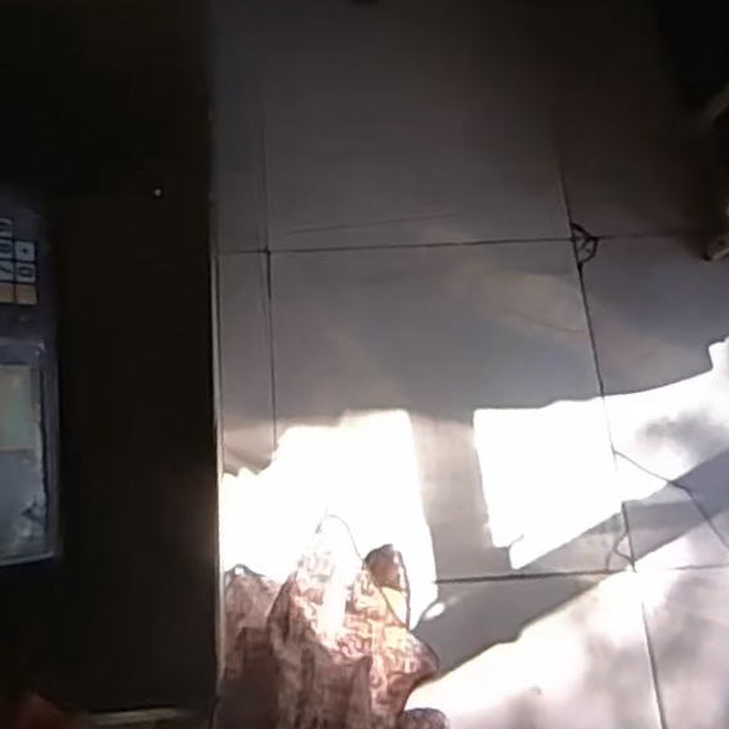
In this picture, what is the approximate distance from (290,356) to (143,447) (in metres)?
0.67

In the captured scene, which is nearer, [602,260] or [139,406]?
[139,406]

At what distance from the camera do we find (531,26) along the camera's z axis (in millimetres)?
1627

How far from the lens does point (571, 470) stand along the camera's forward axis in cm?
147.3

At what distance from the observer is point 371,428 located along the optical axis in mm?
1463

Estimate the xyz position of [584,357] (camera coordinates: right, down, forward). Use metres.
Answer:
(0.397, -0.025, 1.508)

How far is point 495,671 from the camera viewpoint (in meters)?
1.41

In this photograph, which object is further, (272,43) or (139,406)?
(272,43)

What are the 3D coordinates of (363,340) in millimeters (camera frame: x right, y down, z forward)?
(-4, -53, 1511)

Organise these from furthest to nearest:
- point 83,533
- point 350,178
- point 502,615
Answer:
point 350,178, point 502,615, point 83,533

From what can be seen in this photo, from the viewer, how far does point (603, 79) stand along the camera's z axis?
1.62m

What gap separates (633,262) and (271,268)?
683 mm

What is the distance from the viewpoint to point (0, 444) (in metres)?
0.63

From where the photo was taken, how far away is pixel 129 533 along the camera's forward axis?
820mm

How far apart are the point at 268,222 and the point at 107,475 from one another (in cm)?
81.9

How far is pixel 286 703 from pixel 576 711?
0.87 m

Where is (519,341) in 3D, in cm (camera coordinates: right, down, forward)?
(28.3, -5.2, 151.5)

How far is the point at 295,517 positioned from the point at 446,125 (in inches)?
32.65

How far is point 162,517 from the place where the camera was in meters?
0.84

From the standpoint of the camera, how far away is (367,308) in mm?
1527

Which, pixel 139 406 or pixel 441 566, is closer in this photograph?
pixel 139 406

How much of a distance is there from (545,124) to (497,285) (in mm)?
369

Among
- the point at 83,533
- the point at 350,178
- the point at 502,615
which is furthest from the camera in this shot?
the point at 350,178
